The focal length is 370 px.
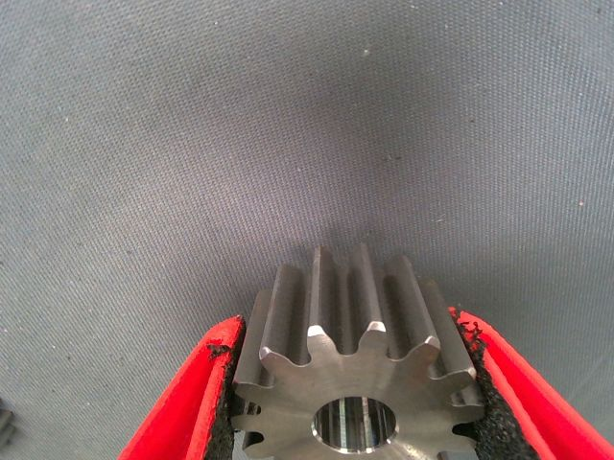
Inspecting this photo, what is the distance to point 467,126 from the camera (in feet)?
0.318

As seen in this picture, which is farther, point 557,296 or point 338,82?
point 557,296

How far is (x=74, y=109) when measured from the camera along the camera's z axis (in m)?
0.089

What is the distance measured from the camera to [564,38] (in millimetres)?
90

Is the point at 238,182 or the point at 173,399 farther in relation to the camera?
the point at 238,182

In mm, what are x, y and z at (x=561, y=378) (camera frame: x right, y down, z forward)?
(96, 59, 141)

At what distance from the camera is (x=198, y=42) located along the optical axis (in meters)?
0.085

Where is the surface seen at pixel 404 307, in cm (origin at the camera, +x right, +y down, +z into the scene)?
(1.9, 1.7, 7.5)

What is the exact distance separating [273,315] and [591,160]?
100 mm

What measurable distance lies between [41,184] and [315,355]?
86mm

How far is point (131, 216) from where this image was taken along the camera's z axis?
0.102 metres

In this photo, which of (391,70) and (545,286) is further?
(545,286)

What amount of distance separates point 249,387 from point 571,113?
10.5 centimetres

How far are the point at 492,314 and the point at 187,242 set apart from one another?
10.3cm

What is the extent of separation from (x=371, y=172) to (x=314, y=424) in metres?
0.063

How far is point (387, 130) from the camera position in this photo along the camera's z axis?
0.316ft

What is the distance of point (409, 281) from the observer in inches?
3.13

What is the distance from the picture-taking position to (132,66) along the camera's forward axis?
0.086 metres

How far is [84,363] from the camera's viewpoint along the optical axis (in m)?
0.123

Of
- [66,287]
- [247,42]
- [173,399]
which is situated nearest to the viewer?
[173,399]

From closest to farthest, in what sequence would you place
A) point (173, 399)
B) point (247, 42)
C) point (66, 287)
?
point (173, 399) < point (247, 42) < point (66, 287)

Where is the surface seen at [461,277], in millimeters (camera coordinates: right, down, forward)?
(48, 17, 117)
